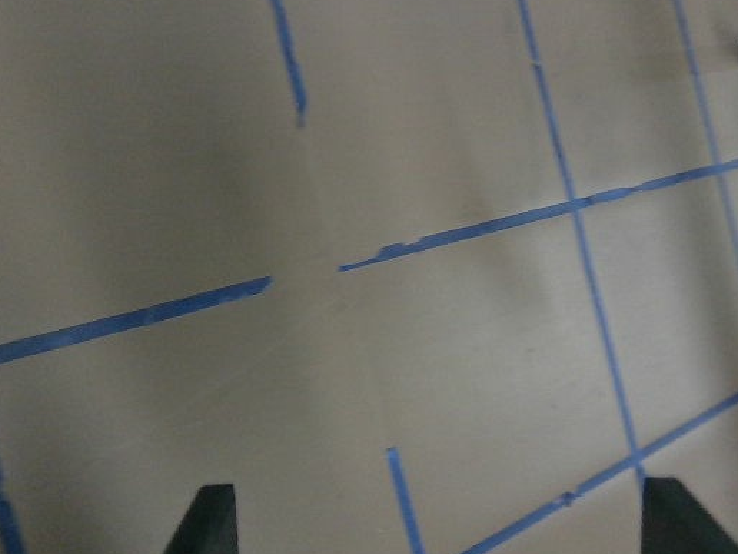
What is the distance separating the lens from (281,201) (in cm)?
45.6

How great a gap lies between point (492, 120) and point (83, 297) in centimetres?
34.3

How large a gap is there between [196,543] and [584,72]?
0.592 meters

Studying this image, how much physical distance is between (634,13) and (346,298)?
0.430 metres

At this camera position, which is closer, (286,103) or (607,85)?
(286,103)

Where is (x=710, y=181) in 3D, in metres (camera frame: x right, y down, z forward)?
(0.367, -0.103, 0.705)

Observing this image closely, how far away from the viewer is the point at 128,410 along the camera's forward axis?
405 mm

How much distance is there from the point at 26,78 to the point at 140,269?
125mm

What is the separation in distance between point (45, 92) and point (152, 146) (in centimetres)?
6.5

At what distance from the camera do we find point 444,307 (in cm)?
52.3

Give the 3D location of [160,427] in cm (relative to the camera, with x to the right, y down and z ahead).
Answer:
(-12.6, 9.1, 41.4)

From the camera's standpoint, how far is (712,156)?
710 mm

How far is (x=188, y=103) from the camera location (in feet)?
1.398

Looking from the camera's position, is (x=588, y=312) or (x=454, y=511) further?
(x=588, y=312)

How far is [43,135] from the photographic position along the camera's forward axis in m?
0.385

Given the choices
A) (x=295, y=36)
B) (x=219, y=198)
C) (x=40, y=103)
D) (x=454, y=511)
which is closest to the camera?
(x=40, y=103)

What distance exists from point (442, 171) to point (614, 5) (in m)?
0.278

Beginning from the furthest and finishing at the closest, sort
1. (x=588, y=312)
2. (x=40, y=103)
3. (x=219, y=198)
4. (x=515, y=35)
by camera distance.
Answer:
(x=588, y=312), (x=515, y=35), (x=219, y=198), (x=40, y=103)

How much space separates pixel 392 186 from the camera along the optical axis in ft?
1.645

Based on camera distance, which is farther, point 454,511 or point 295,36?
point 454,511

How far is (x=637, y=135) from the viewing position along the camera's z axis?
0.647 metres

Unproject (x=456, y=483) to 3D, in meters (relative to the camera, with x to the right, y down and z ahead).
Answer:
(0.069, 0.160, 0.524)

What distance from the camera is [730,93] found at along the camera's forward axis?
2.403ft
